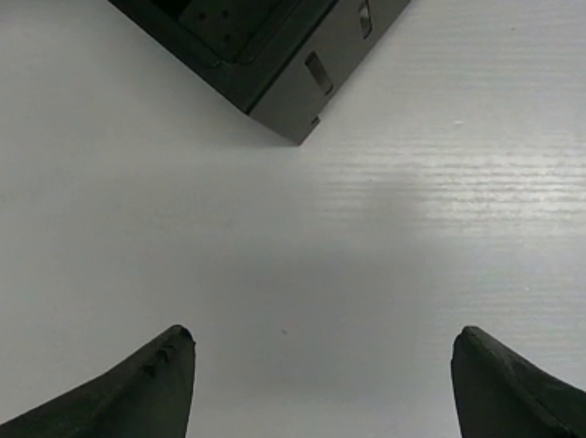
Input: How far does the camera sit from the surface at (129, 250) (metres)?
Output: 0.369 m.
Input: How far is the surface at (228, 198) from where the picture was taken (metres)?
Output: 0.359 m.
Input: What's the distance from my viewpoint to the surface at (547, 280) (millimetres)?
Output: 333 mm.
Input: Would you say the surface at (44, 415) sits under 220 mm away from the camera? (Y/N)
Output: Y.
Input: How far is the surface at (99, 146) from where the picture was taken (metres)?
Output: 0.370 m.
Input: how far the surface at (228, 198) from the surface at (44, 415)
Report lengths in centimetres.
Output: 27.0 cm.
